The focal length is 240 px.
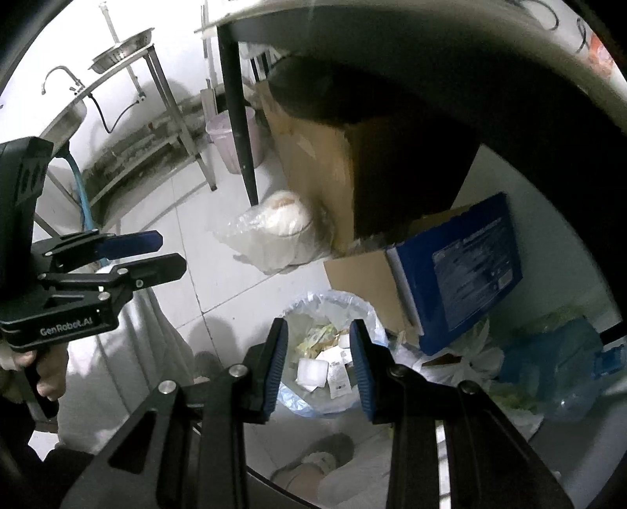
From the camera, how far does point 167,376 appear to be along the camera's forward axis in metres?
0.323

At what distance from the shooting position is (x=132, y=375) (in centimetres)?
21.2

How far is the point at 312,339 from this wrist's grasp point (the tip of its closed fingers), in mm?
435

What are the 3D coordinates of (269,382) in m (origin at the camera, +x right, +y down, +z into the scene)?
(-0.017, 0.043, 0.077)

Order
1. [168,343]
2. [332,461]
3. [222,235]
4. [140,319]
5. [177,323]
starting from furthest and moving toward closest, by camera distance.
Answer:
[177,323], [222,235], [332,461], [168,343], [140,319]

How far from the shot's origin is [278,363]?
0.305 feet

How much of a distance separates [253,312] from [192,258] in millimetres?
358

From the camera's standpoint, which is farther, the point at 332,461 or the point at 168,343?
the point at 332,461

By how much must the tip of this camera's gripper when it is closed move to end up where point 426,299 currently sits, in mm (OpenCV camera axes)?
(150, 16, 179)

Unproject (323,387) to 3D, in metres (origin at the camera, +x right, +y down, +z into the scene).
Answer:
(0.014, 0.281, 0.488)

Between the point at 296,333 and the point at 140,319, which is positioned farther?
the point at 296,333

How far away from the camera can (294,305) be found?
17.83 inches

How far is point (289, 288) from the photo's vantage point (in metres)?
0.766

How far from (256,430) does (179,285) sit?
0.586 m

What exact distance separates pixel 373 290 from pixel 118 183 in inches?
68.70

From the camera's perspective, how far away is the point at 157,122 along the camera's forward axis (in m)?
1.012

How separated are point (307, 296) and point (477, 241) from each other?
317 mm

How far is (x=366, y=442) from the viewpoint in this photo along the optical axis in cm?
52.4

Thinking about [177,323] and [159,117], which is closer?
[177,323]

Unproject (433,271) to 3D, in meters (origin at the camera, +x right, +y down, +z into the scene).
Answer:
(0.160, 0.013, 0.305)

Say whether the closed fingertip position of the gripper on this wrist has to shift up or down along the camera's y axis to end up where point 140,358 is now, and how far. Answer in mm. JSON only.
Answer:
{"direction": "down", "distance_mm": 96}

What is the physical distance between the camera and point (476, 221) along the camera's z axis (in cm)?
31.3

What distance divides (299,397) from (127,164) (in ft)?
5.452

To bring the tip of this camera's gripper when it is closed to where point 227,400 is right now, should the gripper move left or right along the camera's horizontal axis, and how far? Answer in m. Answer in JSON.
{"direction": "left", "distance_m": 0.028}

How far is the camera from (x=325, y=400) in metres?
0.435

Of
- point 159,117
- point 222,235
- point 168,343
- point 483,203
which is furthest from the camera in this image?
point 159,117

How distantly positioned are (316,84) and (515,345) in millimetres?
788
